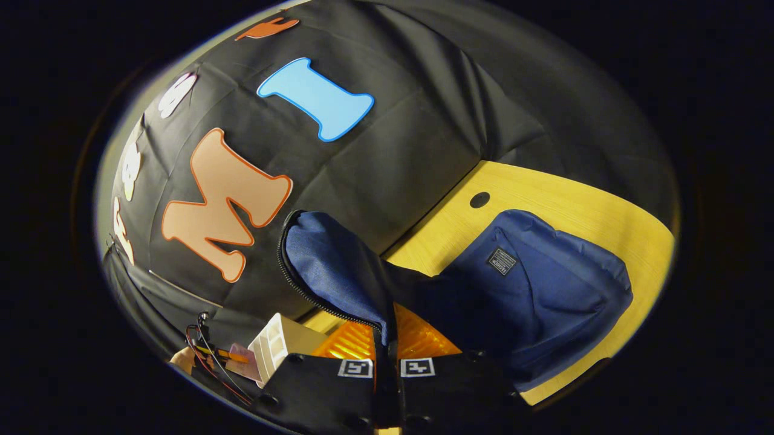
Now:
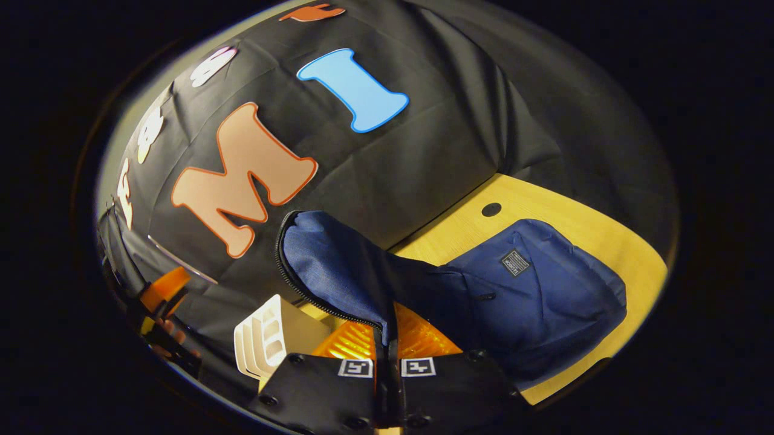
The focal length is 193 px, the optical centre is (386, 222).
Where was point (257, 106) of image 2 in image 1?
[223, 131]
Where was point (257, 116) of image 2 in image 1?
[225, 141]
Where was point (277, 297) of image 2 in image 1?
[278, 315]
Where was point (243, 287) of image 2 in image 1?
[247, 308]
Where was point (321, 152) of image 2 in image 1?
[294, 167]
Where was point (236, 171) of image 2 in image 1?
[215, 199]
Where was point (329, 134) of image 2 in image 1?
[298, 148]
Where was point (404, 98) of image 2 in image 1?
[368, 98]
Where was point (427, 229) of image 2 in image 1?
[417, 229]
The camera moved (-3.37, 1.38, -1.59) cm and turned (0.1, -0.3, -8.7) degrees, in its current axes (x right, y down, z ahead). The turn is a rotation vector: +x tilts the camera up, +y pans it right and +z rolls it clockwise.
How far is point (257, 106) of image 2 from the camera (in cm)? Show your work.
Same point in image 1: (223, 131)
Lens distortion: too large to triangulate
Depth by eye ≈ 30.4 cm
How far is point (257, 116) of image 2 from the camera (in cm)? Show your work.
Same point in image 1: (225, 141)
Lens distortion: too large to triangulate
Depth by eye ≈ 31.7 cm
